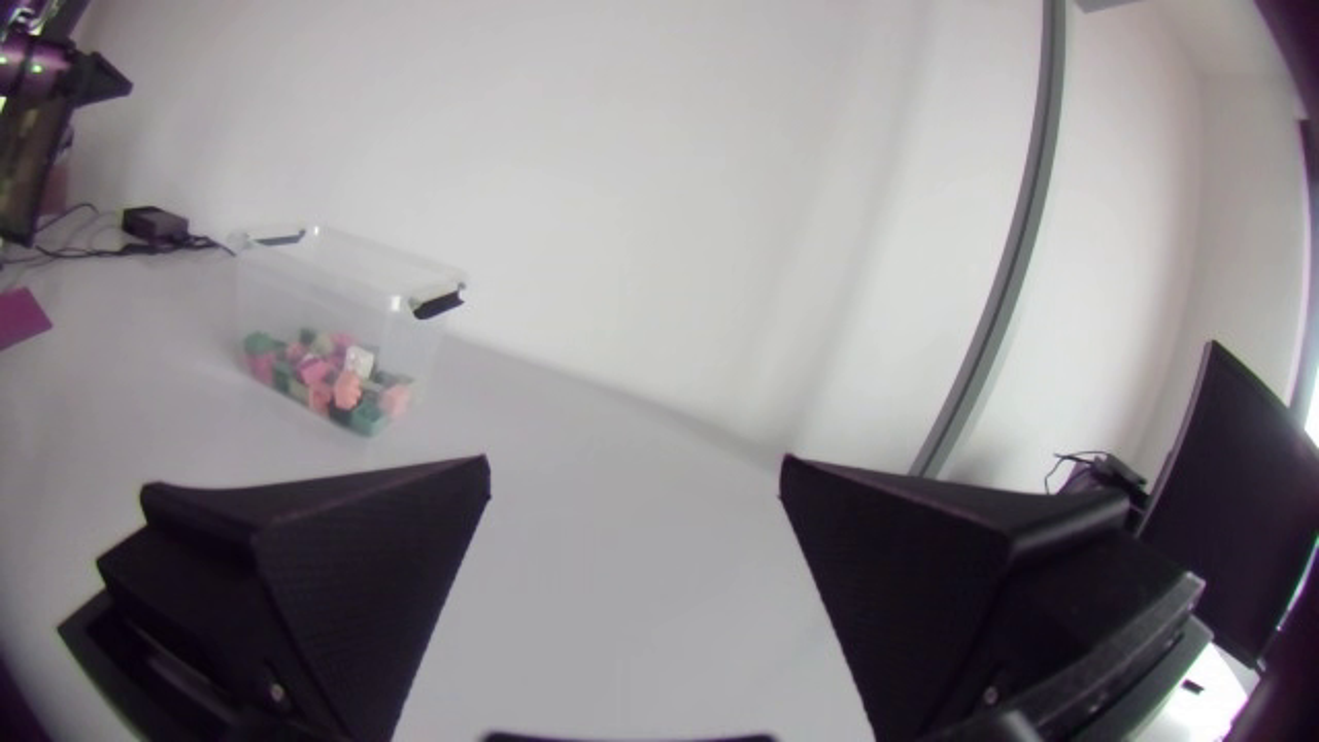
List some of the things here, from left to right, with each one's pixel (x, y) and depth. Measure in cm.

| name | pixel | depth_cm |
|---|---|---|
| pink foam block | [262, 365] | 43.2 |
| pink foam block | [312, 369] | 42.3 |
| pink foam block | [347, 386] | 42.5 |
| clear plastic box | [349, 328] | 39.8 |
| green foam block | [365, 419] | 44.1 |
| pink foam block | [394, 400] | 47.0 |

